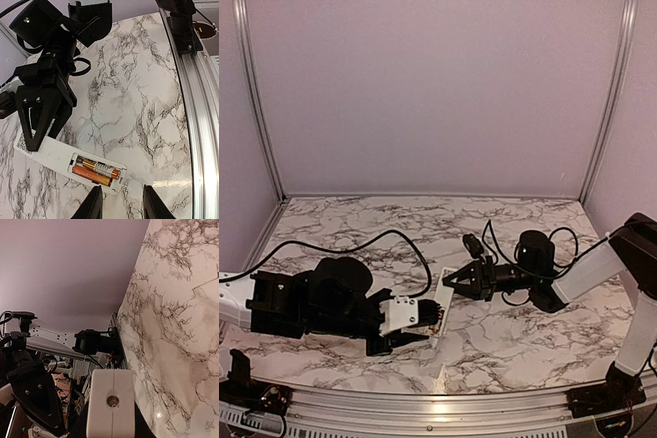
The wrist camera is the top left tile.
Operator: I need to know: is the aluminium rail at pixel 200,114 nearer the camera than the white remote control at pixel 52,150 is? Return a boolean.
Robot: false
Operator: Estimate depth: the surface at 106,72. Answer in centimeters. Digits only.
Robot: 40.9
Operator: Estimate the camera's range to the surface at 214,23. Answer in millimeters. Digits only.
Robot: 350
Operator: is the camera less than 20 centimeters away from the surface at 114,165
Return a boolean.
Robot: true
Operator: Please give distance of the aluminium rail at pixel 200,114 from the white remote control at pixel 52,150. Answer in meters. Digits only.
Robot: 0.256
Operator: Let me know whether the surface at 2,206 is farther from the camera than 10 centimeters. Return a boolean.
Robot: true
